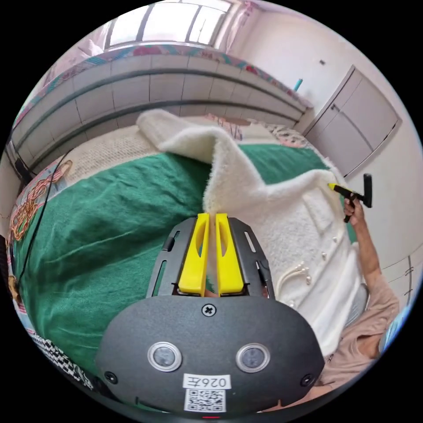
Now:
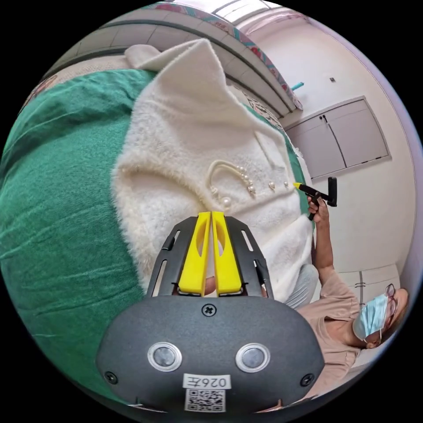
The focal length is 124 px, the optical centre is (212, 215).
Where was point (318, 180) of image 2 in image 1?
[351, 177]
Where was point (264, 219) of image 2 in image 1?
[314, 270]
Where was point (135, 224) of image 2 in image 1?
hidden
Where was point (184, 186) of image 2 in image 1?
hidden
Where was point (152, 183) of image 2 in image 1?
hidden
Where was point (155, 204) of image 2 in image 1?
hidden
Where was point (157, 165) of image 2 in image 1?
hidden
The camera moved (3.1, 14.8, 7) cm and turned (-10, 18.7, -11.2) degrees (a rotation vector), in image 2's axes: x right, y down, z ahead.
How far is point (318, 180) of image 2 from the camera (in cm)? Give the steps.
In image 1: (351, 177)
Lens distortion: too large to triangulate
Depth ≈ 180.2 cm
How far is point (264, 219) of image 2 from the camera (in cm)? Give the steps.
In image 1: (314, 270)
Lens distortion: too large to triangulate
Depth ≈ 31.8 cm
